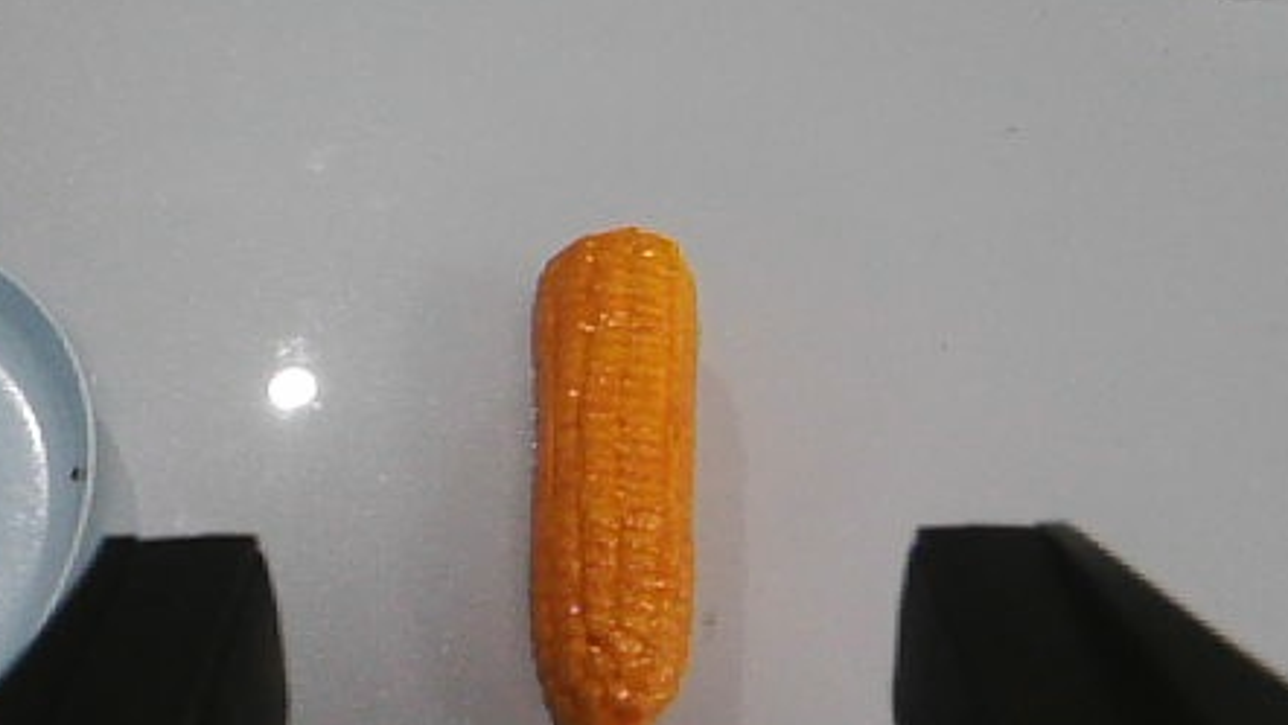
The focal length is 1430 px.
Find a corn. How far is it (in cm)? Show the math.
Position in the image: (616, 301)
Opposite edges: (535, 496), (692, 498)
Span in pixels = √((692 - 535)² + (498 - 496)²) = 157 px
True span ≈ 3.7 cm
Depth = focal length · true span / span in pixels = 1430 · 3.7 / 157 = 33.7 cm
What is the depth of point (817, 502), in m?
0.377
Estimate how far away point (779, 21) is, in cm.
48.0
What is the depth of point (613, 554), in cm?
32.6
